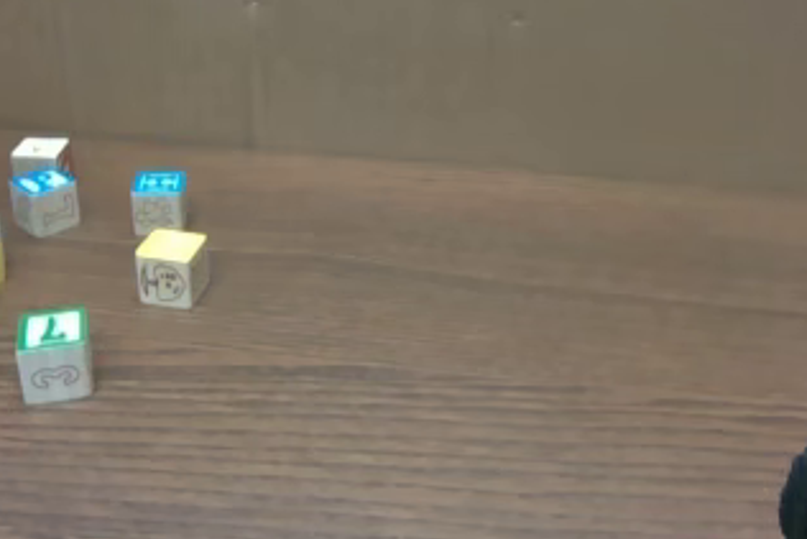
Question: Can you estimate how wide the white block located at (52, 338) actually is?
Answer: 3.1 cm

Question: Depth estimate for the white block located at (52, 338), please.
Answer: 36.9 cm

